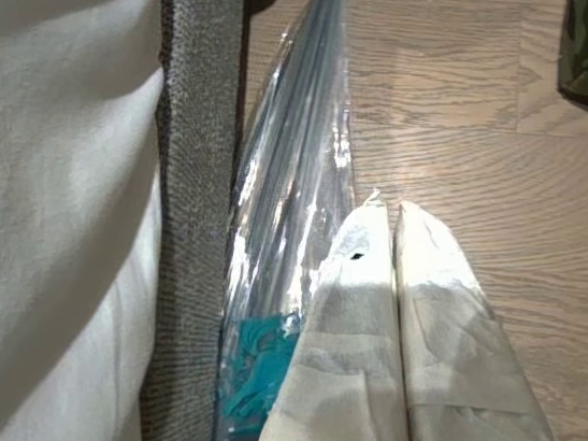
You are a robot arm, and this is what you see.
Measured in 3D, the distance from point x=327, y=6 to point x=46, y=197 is 20.2 inches.
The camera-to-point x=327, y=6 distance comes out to 27.1 inches.
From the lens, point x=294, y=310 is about 22.8 inches away.
